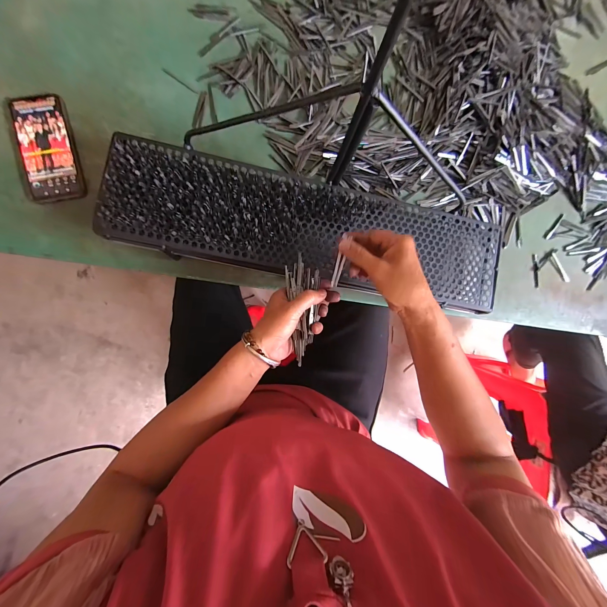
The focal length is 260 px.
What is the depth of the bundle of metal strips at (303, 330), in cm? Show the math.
Opposite edges: (295, 262), (300, 365)
Actual span across the view ≈ 13.8 cm
Span in pixels = √((300 − 295)² + (365 − 262)²) = 103 px
Distance from the camera = focal length × actual span / span in pixels = 260 × 13.8 / 103 = 34.8 cm
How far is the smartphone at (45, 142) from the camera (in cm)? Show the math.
Opposite edges: (31, 96), (59, 201)
Actual span across the view ≈ 16.9 cm
Span in pixels = √((59 − 31)² + (201 − 96)²) = 109 px
Distance from the camera = focal length × actual span / span in pixels = 260 × 16.9 / 109 = 40.3 cm
